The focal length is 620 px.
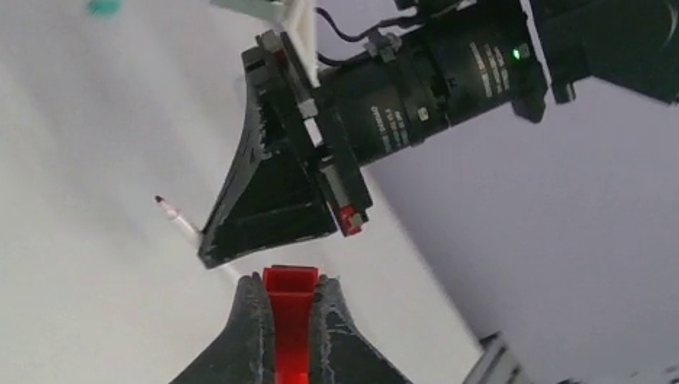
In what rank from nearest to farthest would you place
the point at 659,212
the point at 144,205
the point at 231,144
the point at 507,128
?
1. the point at 144,205
2. the point at 231,144
3. the point at 659,212
4. the point at 507,128

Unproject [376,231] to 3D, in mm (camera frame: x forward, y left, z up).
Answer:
(693, -40, -44)

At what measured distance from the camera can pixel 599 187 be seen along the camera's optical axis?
708 mm

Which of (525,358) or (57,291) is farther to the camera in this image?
(525,358)

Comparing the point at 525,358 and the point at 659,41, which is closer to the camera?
the point at 659,41

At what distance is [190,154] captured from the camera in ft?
1.696

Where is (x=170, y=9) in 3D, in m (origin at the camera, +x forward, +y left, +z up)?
(0.627, 0.171, 0.184)

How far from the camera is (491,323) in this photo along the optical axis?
0.782 metres

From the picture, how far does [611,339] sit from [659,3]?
21.34 inches

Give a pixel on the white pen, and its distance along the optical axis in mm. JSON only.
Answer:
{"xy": [176, 216], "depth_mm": 426}

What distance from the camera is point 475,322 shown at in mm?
789

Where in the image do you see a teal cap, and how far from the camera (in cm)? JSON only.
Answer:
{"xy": [105, 7], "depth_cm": 53.6}

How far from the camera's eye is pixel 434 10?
31.3 cm

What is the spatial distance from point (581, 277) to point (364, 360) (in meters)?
0.695

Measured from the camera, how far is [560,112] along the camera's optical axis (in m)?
0.712

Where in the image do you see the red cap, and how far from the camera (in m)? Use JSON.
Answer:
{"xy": [290, 334], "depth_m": 0.107}

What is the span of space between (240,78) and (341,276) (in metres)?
0.234

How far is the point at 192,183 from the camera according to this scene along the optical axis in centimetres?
49.7

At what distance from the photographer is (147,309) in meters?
0.389

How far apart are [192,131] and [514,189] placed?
1.302 ft
